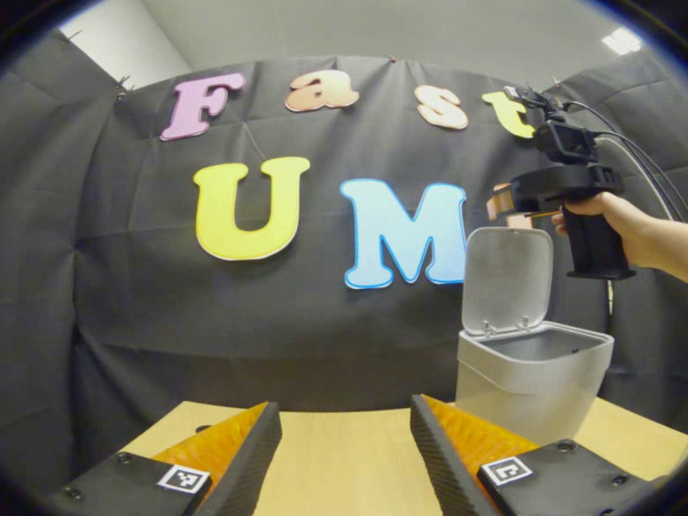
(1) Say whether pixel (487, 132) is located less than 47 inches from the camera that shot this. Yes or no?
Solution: Yes.
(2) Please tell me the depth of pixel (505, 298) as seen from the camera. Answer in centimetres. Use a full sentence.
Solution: The distance from the camera to pixel (505, 298) is 48.6 centimetres.
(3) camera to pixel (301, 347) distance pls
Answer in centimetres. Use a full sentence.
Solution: From where the picture was taken, pixel (301, 347) is about 69.2 centimetres away.
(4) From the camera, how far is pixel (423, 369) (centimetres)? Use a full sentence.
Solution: Seen from the camera, pixel (423, 369) lies at a depth of 71.0 centimetres.
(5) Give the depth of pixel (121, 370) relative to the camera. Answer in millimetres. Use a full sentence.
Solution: From where the picture was taken, pixel (121, 370) is about 639 millimetres away.
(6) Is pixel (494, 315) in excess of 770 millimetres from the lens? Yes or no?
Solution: No.
